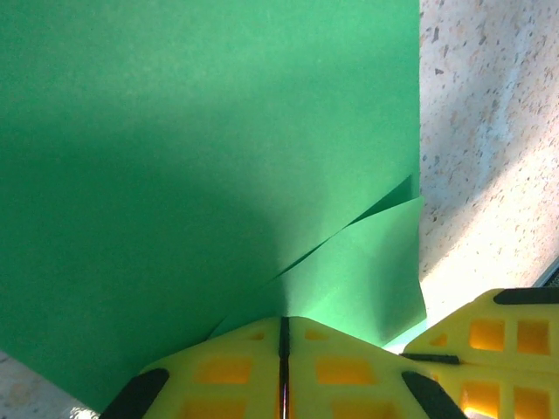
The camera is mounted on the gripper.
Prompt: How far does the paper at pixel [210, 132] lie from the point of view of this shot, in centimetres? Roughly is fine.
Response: approx. 6 cm

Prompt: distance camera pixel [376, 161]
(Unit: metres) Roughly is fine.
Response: approx. 0.09 m

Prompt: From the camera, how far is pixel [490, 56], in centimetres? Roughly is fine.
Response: approx. 10 cm

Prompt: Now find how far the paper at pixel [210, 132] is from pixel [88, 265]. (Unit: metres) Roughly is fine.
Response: approx. 0.03 m

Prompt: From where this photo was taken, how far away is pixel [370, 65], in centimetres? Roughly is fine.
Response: approx. 7 cm

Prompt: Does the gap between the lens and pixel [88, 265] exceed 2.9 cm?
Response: yes

